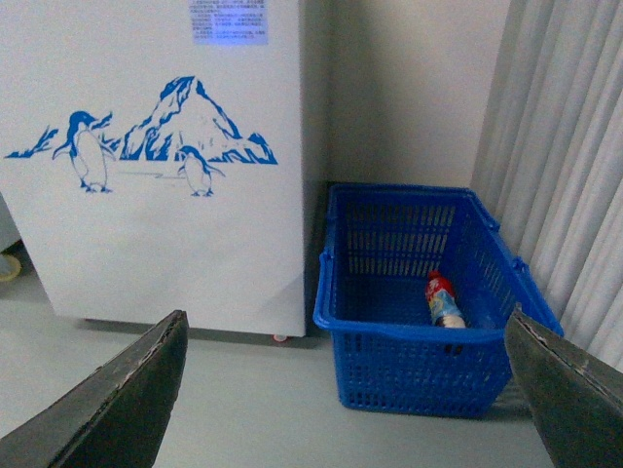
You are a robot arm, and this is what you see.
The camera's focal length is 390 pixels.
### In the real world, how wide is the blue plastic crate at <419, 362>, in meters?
0.325 m

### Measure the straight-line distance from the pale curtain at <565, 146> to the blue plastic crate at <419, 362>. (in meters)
0.413 m

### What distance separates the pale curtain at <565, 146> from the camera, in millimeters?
612 mm

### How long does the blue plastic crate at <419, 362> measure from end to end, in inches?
18.3 in

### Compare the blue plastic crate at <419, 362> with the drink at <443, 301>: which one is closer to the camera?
the blue plastic crate

